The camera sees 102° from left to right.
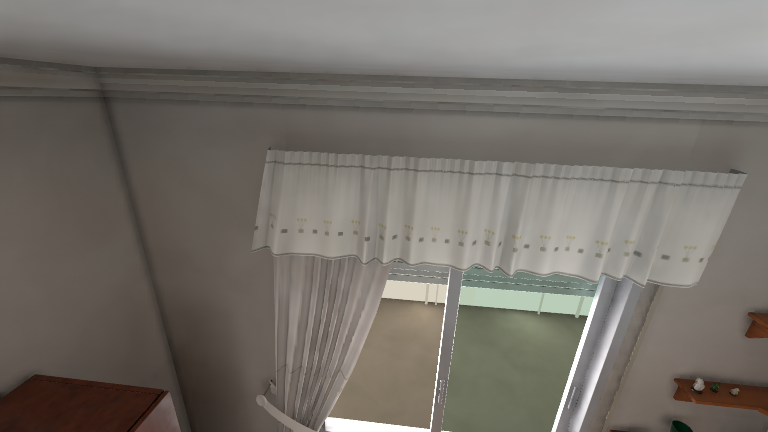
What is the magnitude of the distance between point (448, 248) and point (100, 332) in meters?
1.316

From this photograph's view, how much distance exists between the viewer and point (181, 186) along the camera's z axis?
1204mm

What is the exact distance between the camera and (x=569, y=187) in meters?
0.948

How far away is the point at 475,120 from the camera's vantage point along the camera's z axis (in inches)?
40.00

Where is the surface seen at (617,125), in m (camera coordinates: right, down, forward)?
(0.731, -0.283, 0.980)

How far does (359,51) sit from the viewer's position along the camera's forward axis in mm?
459

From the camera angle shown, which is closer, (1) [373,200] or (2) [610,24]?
(2) [610,24]

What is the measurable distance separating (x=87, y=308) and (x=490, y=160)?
4.922 feet

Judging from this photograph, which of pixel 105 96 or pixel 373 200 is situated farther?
pixel 105 96

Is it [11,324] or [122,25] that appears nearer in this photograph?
[122,25]

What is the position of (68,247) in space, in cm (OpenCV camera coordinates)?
(-104.0, 10.4, 103.1)

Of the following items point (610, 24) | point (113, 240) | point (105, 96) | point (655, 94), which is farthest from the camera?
point (113, 240)

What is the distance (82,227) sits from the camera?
107.1 centimetres

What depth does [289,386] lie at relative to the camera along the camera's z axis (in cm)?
140.4

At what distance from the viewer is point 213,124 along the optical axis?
3.633 feet

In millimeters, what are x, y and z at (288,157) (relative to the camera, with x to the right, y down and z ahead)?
(-305, -187, 1000)

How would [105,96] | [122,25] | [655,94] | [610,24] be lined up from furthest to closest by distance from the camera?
[105,96]
[655,94]
[122,25]
[610,24]

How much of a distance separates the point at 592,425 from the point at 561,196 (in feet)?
3.858

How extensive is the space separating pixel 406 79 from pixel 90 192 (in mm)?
1147

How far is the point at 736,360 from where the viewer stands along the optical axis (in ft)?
4.019

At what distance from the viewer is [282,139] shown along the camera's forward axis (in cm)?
110.1

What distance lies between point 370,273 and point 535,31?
99.3cm

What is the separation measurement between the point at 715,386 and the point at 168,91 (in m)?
2.287
